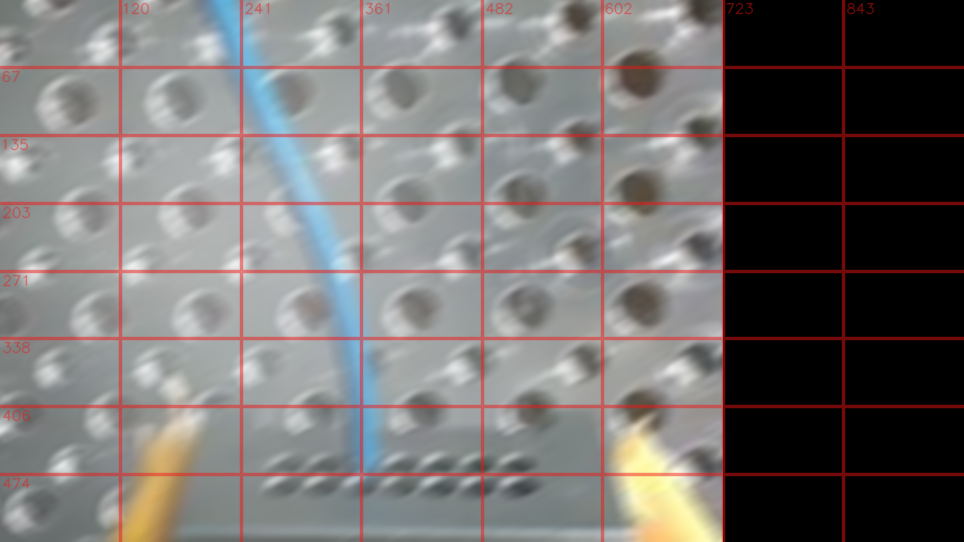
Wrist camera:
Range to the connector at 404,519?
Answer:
11.2 cm or so.
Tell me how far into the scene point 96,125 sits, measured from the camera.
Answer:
Around 22.5 cm.
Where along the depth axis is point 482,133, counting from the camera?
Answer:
Estimated at 21.4 cm.
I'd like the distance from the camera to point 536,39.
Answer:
About 20.8 cm.
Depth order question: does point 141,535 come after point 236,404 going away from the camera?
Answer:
no
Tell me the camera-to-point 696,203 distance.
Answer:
Close to 21.1 cm.
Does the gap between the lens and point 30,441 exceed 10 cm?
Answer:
yes
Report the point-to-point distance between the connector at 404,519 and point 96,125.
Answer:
Close to 13.3 cm.
